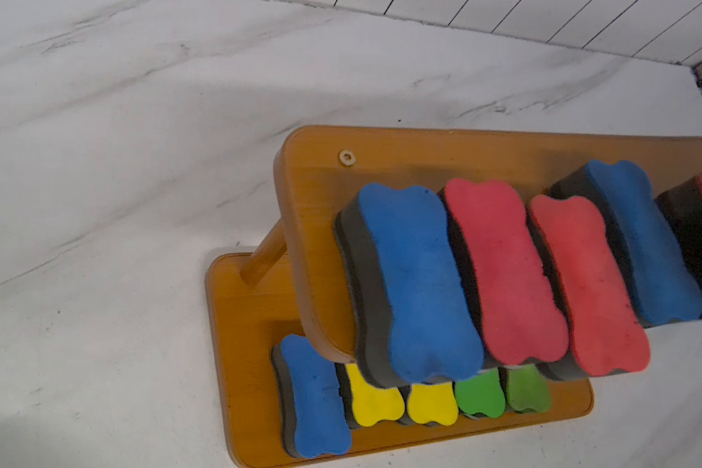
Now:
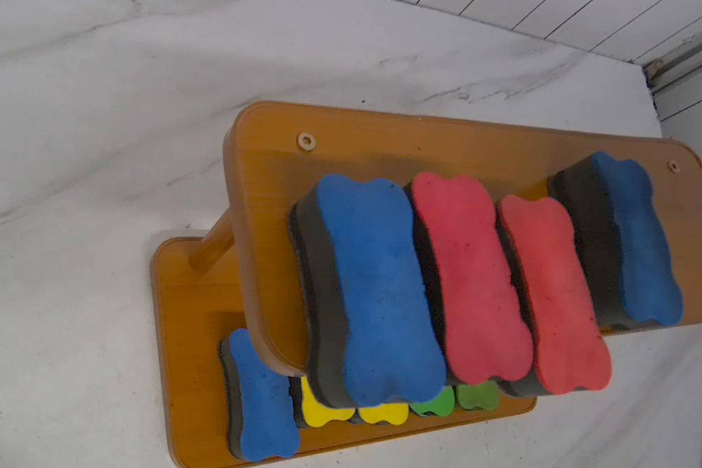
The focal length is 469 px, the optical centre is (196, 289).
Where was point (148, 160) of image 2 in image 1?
[200, 185]
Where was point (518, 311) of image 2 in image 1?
[552, 299]
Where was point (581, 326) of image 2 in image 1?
[616, 312]
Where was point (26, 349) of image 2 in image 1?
[97, 357]
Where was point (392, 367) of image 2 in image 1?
[433, 347]
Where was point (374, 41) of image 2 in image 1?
[408, 63]
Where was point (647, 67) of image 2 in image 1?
[697, 67]
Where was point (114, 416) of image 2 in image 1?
[176, 417]
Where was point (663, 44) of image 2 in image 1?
out of view
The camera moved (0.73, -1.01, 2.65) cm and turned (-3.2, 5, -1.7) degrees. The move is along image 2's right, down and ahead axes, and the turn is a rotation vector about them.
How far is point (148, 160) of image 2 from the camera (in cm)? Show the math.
Same point in image 1: (200, 185)
Lens distortion: small, but non-square pixels can throw off triangulation
Depth ~ 31.7 cm
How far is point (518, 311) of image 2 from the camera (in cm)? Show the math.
Same point in image 1: (552, 299)
Lens distortion: small
With the camera's turn undone = (552, 299) rotated by (3.2, -5, 1.7) degrees = (491, 282)
Disparity in y = 282 - 311 = -29 px
Pixels from centre = 282 - 289 = -7 px
Depth = (focal length * move down - pixels from centre * move ahead) / disparity = (469 * (-1.01) - (-7) * 2.65) / (-29) = (-473.69 - (-18.55)) / (-29) = -455.14 / (-29) = 15.7 cm
